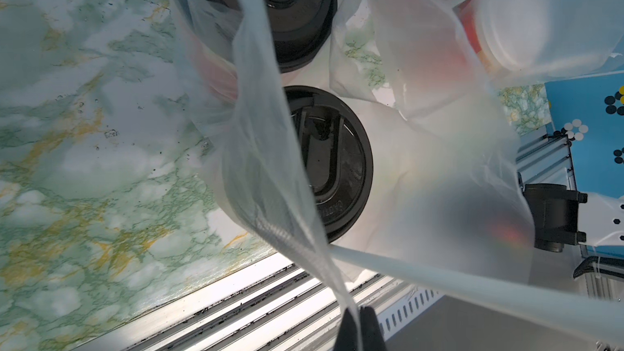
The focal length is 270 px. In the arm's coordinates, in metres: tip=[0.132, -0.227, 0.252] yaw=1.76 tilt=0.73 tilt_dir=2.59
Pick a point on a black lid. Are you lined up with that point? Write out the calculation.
Black lid: pixel (339, 207)
Going straight down, the gripper lands at: (238, 226)
Offset right in the image ≈ 0.026 m
Offset up in the image ≈ 0.032 m
Image right, in the arm's axes = (cos(yaw), sin(yaw)) = (cos(1.76), sin(1.76)) = (-0.188, 0.982)
Image up, in the arm's axes = (-sin(yaw), cos(yaw)) = (-0.982, -0.188)
Move = offset right × image right + offset up × image up = 0.026 × (-0.188, 0.982) + 0.032 × (-0.982, -0.188) = (-0.036, 0.020) m
New position = tip + move = (0.132, -0.227) + (-0.036, 0.020) = (0.096, -0.207) m
Distance to move = √((-0.036)² + 0.020²) = 0.041 m
Lined up (within 0.02 m)? 0.041 ≥ 0.02, so no
